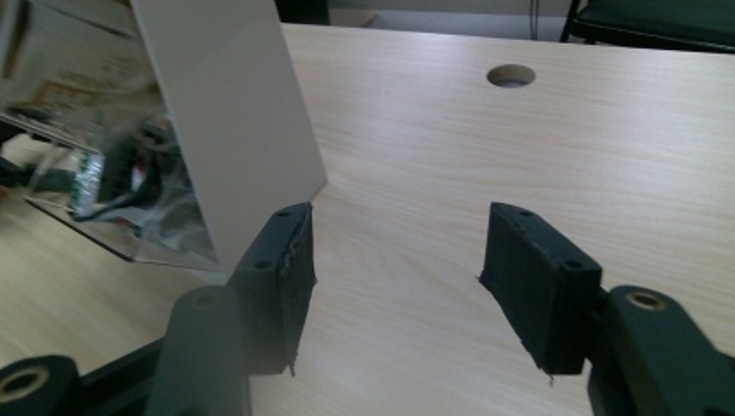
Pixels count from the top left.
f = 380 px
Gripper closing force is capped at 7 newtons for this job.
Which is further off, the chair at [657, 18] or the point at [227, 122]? The chair
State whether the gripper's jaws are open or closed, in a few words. Open
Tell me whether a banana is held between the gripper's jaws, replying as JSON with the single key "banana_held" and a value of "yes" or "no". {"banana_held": "no"}
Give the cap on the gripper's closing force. 7 newtons
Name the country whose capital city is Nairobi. Kenya
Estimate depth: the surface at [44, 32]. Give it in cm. 14.4 centimeters
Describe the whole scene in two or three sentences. A dark two-jawed gripper reaches over a pale wood-grain tabletop with a round hole near its far edge. On the left stands a white panel next to a clear container holding a jumble of items. Part of a black seat is visible beyond the table at the top right.
